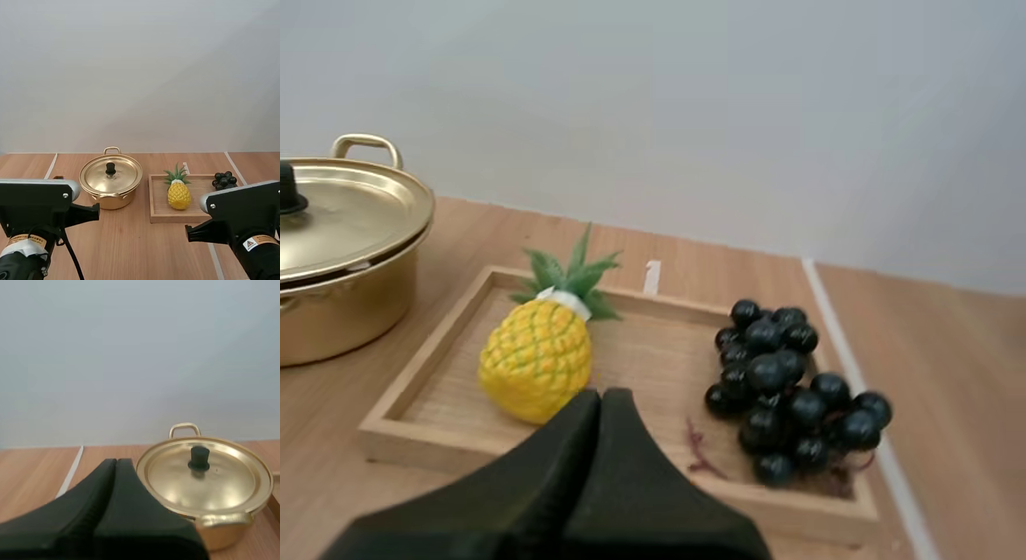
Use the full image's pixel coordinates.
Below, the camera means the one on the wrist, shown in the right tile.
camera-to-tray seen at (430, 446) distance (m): 0.223
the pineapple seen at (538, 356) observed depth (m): 0.227
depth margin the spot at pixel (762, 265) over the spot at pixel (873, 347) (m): 0.090
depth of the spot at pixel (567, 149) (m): 0.454
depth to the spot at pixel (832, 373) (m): 0.250
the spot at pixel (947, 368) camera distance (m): 0.378
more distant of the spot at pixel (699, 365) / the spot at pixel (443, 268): spot at pixel (443, 268)
